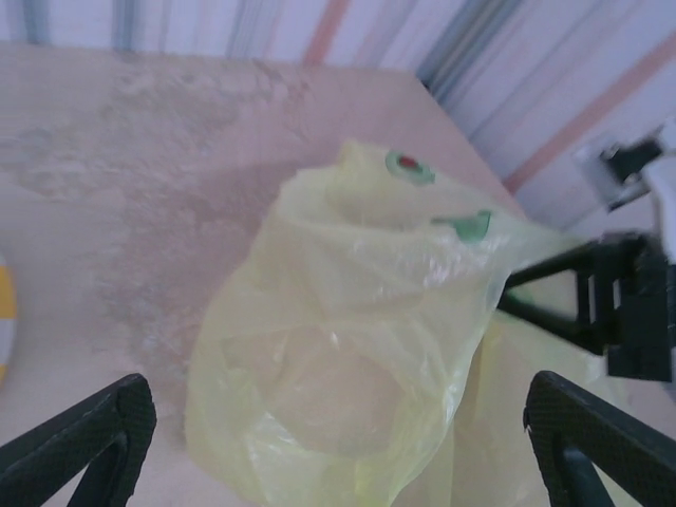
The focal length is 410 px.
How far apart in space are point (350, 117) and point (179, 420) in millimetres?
453

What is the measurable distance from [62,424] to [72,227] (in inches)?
11.90

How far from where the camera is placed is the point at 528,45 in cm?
66.5

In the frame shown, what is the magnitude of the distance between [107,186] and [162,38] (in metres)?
0.22

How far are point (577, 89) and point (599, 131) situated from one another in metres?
0.07

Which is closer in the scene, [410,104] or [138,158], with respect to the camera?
[138,158]

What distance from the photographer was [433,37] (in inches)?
28.39

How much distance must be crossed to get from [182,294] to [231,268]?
0.05m

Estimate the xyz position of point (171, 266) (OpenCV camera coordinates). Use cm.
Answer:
(-13.5, 1.3, 34.3)

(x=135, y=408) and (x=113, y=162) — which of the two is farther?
(x=113, y=162)

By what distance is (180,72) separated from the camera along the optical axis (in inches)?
18.76

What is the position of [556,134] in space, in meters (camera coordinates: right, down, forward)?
(0.364, -0.190, 0.668)

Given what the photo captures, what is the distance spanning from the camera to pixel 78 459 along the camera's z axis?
70 millimetres

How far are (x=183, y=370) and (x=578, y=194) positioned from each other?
65.0cm

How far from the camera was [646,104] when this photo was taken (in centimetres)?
57.3

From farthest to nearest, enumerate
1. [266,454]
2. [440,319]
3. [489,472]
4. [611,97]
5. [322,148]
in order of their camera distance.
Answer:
1. [611,97]
2. [322,148]
3. [489,472]
4. [266,454]
5. [440,319]

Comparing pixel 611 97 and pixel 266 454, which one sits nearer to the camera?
pixel 266 454

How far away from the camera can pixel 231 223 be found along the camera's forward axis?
0.40 meters

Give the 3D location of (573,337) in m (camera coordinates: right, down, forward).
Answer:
(0.137, 0.050, 0.234)

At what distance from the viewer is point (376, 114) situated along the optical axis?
2.057 ft

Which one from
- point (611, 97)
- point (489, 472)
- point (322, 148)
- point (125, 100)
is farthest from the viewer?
point (611, 97)

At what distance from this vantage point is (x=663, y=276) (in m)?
0.20

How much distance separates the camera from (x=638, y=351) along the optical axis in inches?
8.15
